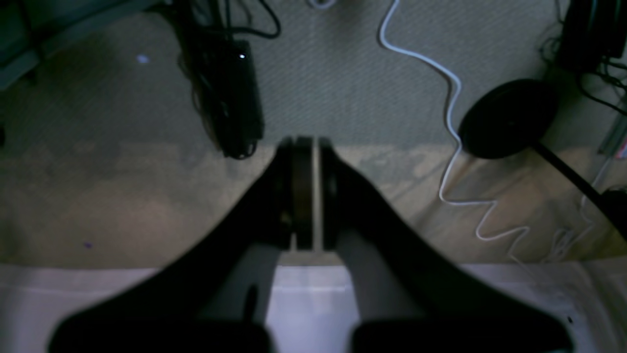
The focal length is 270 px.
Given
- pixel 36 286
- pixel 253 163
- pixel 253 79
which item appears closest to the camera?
pixel 253 79

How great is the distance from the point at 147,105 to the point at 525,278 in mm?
1480

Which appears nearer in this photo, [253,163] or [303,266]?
[253,163]

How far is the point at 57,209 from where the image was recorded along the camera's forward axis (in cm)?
78.5

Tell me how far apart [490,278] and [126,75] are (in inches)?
55.10

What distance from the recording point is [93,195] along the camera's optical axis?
0.761 m

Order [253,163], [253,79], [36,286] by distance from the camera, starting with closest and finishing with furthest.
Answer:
1. [253,79]
2. [253,163]
3. [36,286]

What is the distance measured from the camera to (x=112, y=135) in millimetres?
643

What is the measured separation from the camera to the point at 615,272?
1142mm

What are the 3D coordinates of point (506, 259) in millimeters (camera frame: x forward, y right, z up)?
(1103, 794, -339)

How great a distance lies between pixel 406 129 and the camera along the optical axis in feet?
2.243

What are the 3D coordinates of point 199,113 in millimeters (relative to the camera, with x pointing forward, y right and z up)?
(621, -266, 148)

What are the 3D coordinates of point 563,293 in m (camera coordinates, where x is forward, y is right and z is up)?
(1.083, 1.020, -0.476)

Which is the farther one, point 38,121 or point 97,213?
point 97,213

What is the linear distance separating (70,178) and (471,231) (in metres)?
1.267

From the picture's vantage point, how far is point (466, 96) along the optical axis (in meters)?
0.638

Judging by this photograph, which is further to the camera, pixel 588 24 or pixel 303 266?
pixel 303 266

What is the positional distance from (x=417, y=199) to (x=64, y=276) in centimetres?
130.5

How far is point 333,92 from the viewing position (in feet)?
2.001

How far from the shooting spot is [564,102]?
0.665 m

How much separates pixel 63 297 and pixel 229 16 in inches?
45.26

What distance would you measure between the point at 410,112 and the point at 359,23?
24.3 cm

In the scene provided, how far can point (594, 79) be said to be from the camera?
631 millimetres
